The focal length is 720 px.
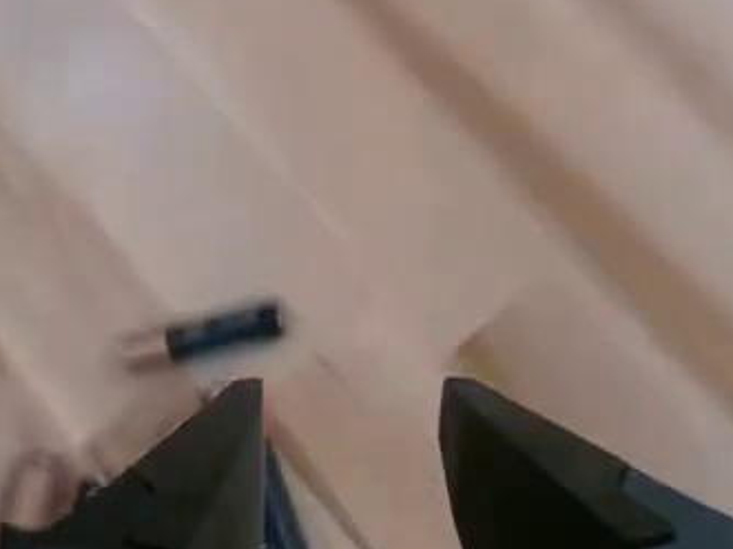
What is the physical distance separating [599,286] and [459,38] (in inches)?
2.91

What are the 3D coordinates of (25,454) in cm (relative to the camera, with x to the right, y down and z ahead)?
(-9.7, 5.1, 19.4)

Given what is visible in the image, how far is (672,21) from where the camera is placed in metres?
0.191

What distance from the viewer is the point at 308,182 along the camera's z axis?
19.5 centimetres

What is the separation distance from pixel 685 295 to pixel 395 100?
8.8 cm

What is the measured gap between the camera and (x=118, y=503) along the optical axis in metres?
0.064

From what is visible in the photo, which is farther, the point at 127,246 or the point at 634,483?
the point at 127,246

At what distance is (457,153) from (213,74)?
0.233ft

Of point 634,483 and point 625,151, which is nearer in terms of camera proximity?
point 634,483

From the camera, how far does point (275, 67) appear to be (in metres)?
0.198

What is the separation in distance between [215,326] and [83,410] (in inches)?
1.82

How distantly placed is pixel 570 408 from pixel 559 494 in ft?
0.390

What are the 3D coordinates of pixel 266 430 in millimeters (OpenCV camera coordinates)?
(-27, 42, 190)

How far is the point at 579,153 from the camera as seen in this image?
190 mm

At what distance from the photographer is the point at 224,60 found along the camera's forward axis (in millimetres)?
199

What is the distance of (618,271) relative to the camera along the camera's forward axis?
18.7cm

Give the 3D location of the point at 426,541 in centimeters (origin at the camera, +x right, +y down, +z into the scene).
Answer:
(1.5, 6.8, 18.5)

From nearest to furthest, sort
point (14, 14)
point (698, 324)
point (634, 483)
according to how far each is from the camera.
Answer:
point (634, 483)
point (698, 324)
point (14, 14)

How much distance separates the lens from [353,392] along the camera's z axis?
0.189m

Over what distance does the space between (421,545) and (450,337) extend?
5.4cm

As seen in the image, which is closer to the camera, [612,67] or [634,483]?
[634,483]

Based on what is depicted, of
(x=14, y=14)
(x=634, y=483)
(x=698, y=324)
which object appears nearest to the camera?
(x=634, y=483)

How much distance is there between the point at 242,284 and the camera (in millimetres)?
194
